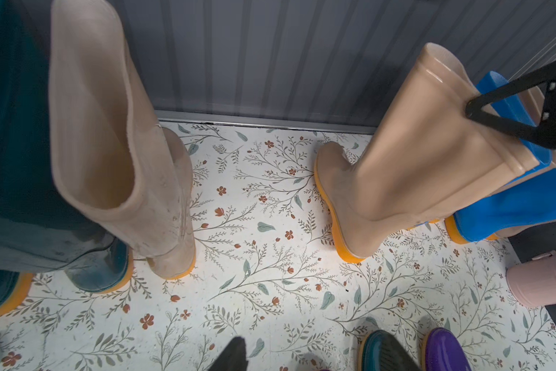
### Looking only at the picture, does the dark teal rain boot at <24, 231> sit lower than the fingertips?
no

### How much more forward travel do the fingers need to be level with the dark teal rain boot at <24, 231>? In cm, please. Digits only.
5.8

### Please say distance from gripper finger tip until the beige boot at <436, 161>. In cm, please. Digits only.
26.8

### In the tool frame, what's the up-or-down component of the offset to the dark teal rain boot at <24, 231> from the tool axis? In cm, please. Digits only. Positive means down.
-1.4

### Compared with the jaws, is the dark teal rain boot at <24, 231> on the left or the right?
left

